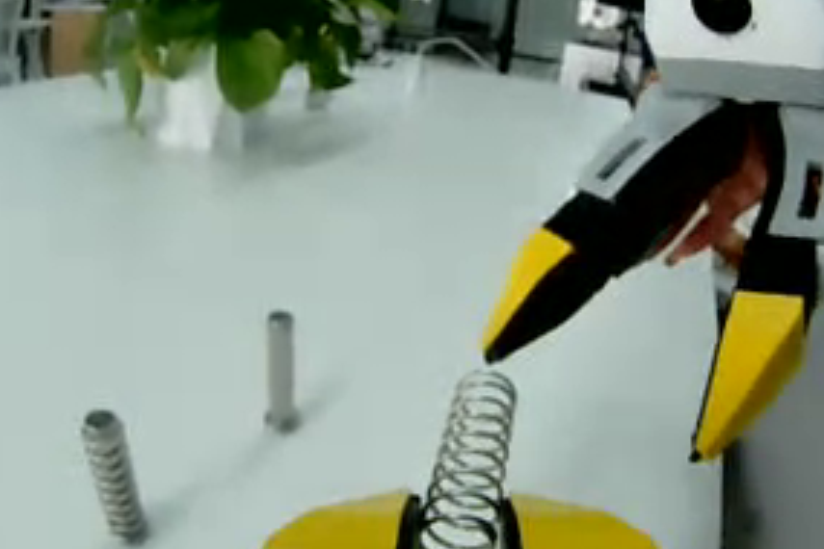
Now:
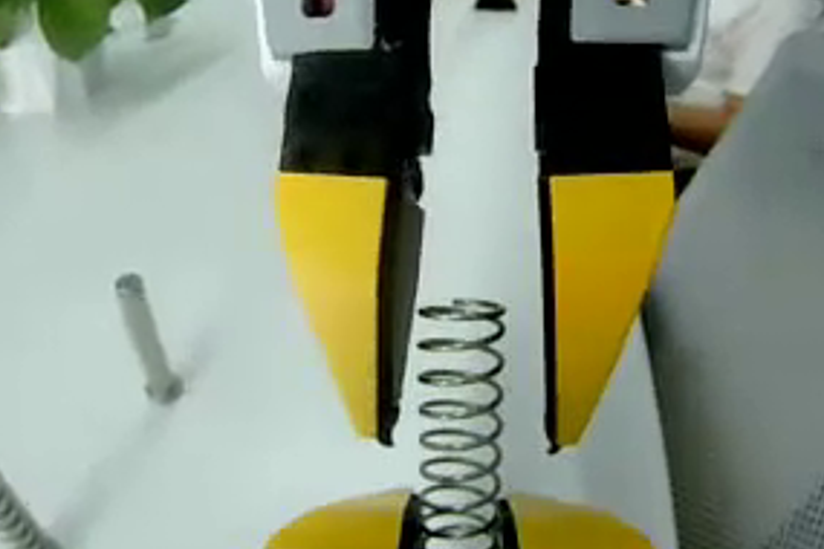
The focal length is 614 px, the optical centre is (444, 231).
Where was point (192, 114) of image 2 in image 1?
[341, 188]
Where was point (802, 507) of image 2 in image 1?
out of view
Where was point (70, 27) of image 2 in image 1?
[244, 78]
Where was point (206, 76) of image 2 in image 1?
[356, 155]
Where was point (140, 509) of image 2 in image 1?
[236, 516]
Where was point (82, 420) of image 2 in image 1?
[196, 427]
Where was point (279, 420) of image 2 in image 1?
[383, 473]
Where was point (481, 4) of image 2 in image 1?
hidden
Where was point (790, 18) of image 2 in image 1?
out of view
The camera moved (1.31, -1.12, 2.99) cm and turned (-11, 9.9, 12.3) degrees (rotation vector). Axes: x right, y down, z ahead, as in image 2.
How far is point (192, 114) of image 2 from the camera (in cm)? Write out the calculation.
Match in image 1: (341, 188)
Lens distortion: too large to triangulate
Depth by eye ≈ 52.6 cm
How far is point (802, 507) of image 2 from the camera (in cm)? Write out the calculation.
Match in image 1: out of view, so can't triangulate
Depth by eye ≈ 18.2 cm
